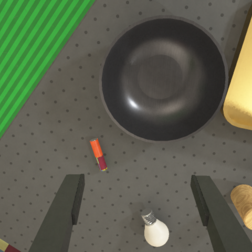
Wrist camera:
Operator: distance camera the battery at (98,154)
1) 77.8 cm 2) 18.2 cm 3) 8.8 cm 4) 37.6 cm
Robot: 4
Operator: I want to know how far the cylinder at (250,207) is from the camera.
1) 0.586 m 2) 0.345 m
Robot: 2
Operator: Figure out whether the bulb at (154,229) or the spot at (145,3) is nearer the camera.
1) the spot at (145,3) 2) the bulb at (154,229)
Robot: 1
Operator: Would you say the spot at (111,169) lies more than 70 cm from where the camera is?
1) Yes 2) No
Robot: 2
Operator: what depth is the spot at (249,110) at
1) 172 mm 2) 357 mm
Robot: 2
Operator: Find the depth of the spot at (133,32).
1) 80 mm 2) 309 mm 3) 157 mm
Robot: 2
